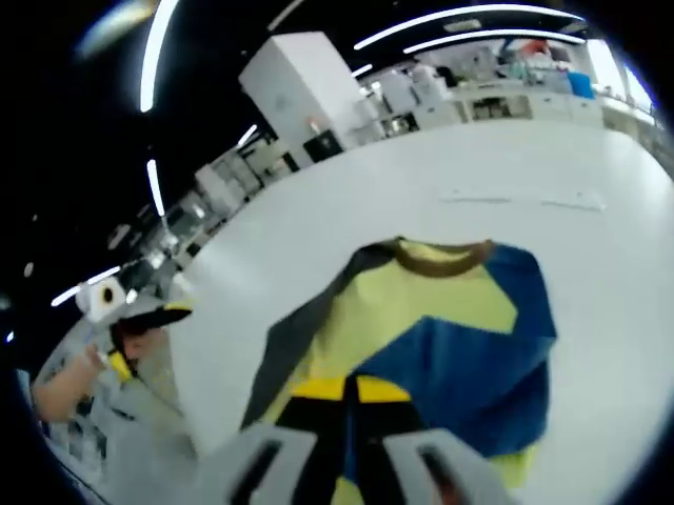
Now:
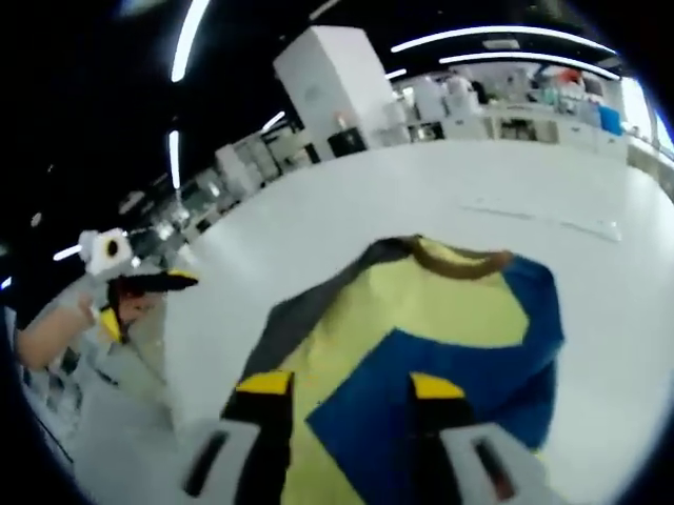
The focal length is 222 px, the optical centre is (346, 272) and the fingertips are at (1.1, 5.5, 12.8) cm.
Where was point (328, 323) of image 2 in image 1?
[323, 337]
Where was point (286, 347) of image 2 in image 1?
[288, 367]
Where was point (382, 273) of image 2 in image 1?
[368, 280]
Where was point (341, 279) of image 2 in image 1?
[330, 292]
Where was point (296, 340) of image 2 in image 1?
[296, 358]
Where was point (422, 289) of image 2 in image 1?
[409, 292]
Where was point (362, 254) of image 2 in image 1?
[348, 263]
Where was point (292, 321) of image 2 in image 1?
[289, 340]
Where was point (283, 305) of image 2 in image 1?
[278, 326]
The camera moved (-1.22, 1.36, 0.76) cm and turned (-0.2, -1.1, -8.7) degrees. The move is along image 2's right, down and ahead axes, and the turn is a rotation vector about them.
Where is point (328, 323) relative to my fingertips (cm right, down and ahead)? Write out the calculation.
Same point in image 1: (323, 337)
Lens distortion: small
Without the rotation = (323, 337) rotated by (0.2, 1.1, 8.7) degrees = (318, 332)
Parallax in x = 318 - 328 = -10 px
Pixels from centre = 318 - 346 = -28 px
Depth = (focal length * move right - pixels from centre * move ahead) / parallax = (222 * (-1.22) - (-28) * 0.76) / (-10) = (-270.84 - (-21.28)) / (-10) = -249.56 / (-10) = 25.0 cm
Right of the camera ≈ -2.1 cm
Down from the camera ≈ 5.9 cm
From the fingertips = (right, down, depth) - fingertips = (-2.1, 5.9, 25.0) - (1.1, 5.5, 12.8) = (-3.2, 0.4, 12.2) cm
Would closing now pinch that exact spot? no
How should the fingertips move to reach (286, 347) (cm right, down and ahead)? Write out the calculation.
Same point in image 1: (288, 367)
Lens distortion: small
Without the rotation = (288, 367) rotated by (0.2, 1.1, 8.7) degrees = (279, 356)
Parallax in y = 356 - 347 = 9 px, too small to triangulate
Depth by eye ≈ 20.4 cm
Right of the camera ≈ -5.8 cm
Down from the camera ≈ 7.4 cm
From the fingertips = (right, down, depth) - fingertips = (-5.8, 7.4, 20.4) - (1.1, 5.5, 12.8) = (-6.9, 1.9, 7.6) cm
Would closing now pinch that exact spot? no
